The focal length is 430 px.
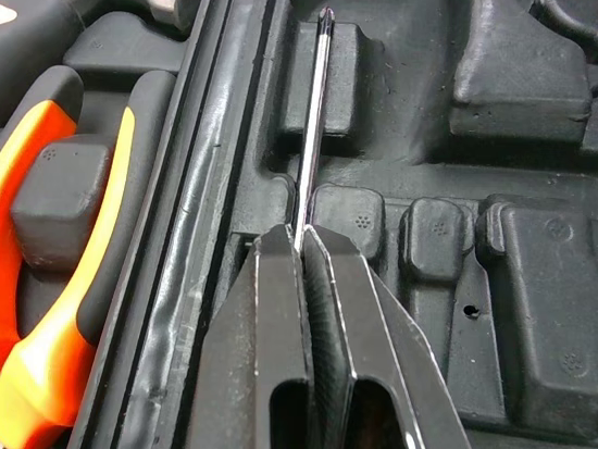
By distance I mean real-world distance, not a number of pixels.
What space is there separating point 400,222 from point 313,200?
0.91 inches

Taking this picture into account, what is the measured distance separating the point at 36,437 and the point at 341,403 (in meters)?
0.07

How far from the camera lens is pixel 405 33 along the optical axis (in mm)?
146

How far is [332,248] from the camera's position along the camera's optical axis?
0.280 feet

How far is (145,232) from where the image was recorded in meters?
0.10

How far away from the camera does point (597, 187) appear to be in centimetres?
11.9

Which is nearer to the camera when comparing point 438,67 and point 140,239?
point 140,239

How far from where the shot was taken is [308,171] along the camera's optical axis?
116mm

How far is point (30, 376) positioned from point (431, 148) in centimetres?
11.7

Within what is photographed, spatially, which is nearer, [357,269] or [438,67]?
[357,269]

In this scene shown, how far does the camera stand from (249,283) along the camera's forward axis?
73mm

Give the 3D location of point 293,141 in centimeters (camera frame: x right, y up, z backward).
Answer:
(-0.2, 2.4, -12.5)

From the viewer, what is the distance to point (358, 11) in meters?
0.15

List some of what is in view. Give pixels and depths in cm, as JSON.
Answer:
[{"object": "thin metal shaft", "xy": [311, 127], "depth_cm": 12.0}]

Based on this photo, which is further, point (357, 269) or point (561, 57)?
point (561, 57)

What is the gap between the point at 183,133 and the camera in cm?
11.2

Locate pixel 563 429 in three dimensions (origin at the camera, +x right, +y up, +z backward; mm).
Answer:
(56, -43, -89)

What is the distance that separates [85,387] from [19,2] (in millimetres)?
126
